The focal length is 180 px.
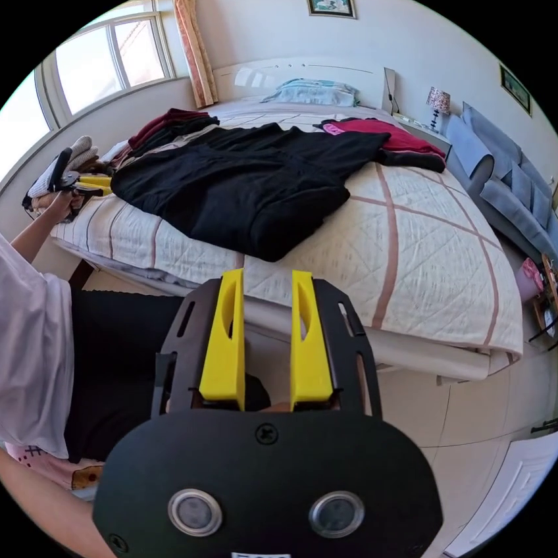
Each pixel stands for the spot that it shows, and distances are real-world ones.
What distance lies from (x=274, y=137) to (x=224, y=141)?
146mm

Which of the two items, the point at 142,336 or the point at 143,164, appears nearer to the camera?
the point at 142,336

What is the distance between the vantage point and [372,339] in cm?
22.2

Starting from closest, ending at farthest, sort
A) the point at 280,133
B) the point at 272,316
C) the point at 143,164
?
the point at 272,316 < the point at 143,164 < the point at 280,133

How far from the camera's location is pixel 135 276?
31.8cm

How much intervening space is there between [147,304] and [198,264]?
11.8cm

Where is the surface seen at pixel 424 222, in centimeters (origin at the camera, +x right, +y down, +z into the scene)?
(19.1, -7.9, 19.3)

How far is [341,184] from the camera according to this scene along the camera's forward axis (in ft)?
0.725

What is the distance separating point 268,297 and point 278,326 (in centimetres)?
6.1

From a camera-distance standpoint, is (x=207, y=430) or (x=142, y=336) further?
(x=142, y=336)

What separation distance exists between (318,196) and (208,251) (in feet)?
0.494

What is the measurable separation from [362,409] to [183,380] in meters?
0.068

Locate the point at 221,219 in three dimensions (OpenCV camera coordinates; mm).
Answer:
(-72, -76, 220)

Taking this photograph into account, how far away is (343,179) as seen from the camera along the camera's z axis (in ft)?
0.808

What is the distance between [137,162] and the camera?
1.092 feet

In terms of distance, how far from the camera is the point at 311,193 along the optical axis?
0.200m

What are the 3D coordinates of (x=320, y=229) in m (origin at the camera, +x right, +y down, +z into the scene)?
(0.046, -0.055, 0.201)

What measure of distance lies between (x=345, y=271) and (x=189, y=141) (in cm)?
62.7

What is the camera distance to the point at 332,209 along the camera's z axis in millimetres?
205

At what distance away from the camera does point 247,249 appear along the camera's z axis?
0.204 meters

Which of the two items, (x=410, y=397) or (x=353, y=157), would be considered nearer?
(x=353, y=157)

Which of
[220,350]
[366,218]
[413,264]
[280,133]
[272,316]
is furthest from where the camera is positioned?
[280,133]

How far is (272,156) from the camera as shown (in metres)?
0.325
